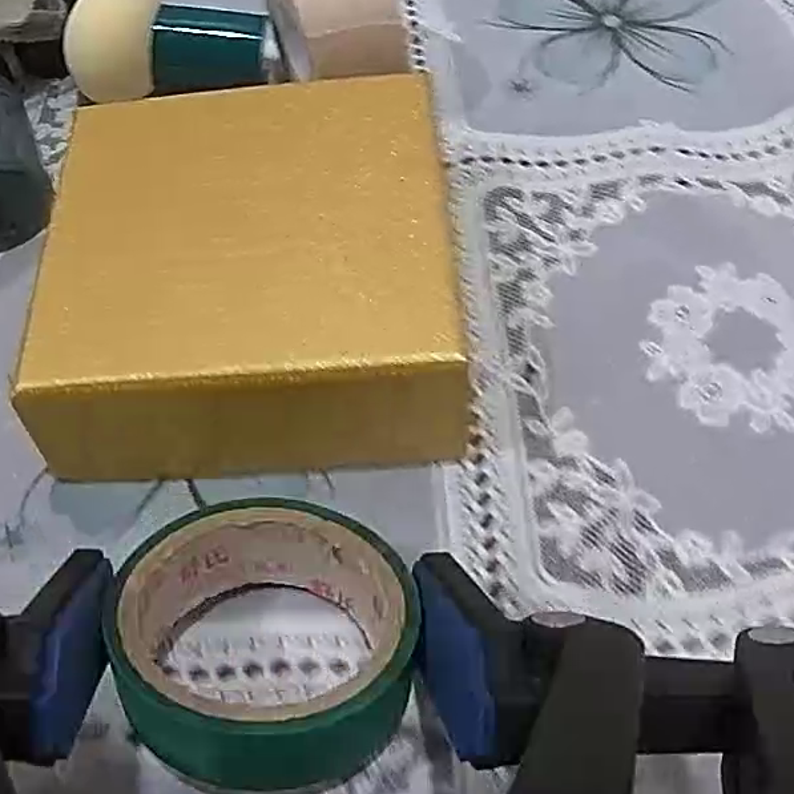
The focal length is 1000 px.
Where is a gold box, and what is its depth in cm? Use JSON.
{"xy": [245, 282], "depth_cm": 19.0}
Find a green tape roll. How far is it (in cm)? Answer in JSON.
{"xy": [224, 745], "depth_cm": 12.5}
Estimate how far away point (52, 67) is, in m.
0.301
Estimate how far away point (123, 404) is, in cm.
18.4
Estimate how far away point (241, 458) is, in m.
0.193
